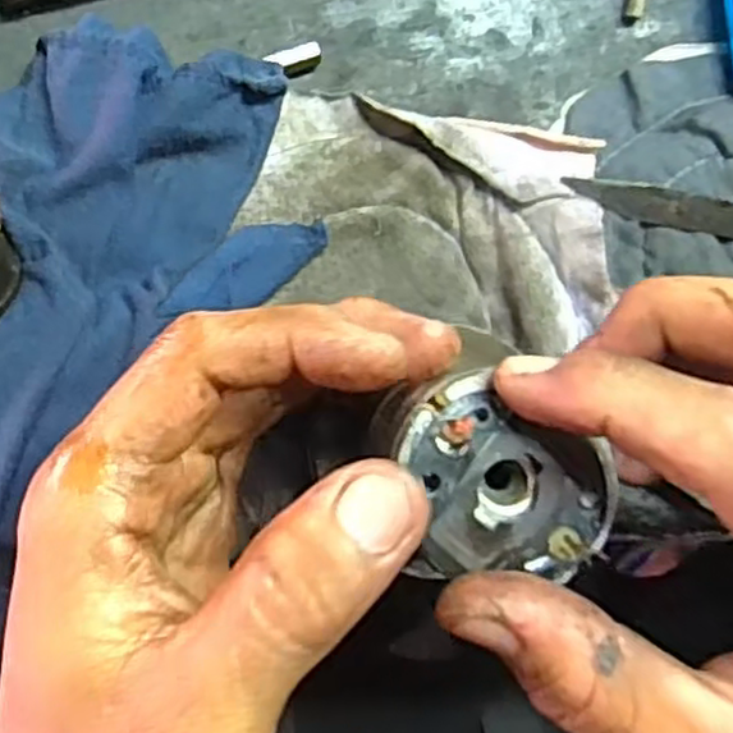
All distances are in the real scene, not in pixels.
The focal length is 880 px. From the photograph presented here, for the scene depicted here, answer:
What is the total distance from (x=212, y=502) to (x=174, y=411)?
0.059 meters

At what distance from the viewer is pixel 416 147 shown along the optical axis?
0.296 m

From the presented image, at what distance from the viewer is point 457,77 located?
0.309 m

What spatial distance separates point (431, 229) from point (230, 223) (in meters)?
0.067

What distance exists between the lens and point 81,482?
7.40 inches

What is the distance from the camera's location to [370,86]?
0.304 metres

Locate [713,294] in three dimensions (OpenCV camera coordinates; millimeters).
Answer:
(73, -17, 205)

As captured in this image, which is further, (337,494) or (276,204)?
(276,204)

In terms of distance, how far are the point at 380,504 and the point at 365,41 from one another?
0.188 m

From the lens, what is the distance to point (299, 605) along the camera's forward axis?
172mm

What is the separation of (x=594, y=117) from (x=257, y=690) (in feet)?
0.738

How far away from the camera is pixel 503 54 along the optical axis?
1.026 feet

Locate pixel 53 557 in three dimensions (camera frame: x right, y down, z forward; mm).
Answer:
(-68, 40, 188)

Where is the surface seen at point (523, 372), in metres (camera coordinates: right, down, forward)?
(0.032, 0.000, 0.197)

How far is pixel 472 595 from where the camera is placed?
0.194 meters

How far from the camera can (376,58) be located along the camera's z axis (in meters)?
0.305

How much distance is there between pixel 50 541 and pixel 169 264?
4.42 inches

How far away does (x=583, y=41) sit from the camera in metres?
0.318
